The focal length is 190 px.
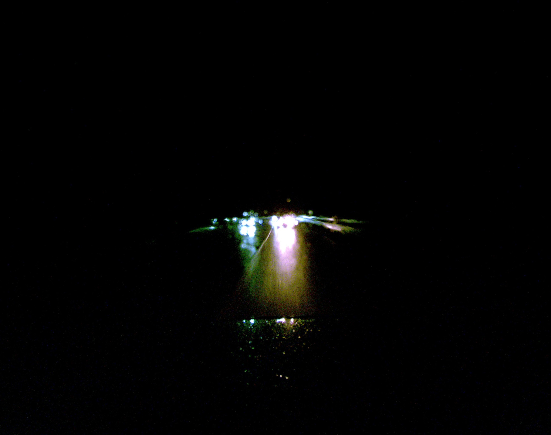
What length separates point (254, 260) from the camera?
24.7ft

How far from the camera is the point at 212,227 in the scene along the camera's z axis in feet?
99.1

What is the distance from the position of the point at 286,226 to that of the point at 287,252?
60.2ft

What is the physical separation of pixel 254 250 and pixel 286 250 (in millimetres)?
1604

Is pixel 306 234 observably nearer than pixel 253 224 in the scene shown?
Yes

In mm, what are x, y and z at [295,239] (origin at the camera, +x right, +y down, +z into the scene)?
(1399, 1406, 14020)

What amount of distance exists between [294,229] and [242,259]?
47.3 ft

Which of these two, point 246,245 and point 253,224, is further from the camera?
point 253,224

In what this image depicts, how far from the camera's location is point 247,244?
1210 centimetres

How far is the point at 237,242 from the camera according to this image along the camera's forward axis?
13477 millimetres

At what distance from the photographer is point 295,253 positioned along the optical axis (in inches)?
346

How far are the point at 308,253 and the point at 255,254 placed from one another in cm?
235

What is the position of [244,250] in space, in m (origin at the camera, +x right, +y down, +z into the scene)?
(-1.67, 1.60, 9.99)

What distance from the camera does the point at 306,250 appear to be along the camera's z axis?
31.2 ft

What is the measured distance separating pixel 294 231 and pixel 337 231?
25.1 ft

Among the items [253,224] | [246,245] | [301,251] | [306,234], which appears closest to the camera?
[301,251]

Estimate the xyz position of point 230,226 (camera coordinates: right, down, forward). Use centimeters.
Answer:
(-948, 137, 3952)

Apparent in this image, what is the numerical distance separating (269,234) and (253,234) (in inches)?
89.7

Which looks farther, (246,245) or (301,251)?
(246,245)

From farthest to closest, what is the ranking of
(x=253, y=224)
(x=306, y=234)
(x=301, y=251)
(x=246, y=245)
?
(x=253, y=224) > (x=306, y=234) > (x=246, y=245) > (x=301, y=251)

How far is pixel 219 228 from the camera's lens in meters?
33.5

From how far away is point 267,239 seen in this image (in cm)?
1422

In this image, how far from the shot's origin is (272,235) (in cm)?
1679
